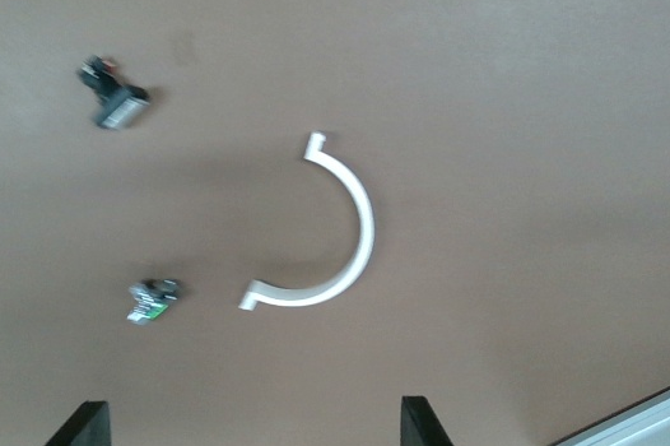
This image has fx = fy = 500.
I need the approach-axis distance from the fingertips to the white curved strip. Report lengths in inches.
13.4 inches forward.
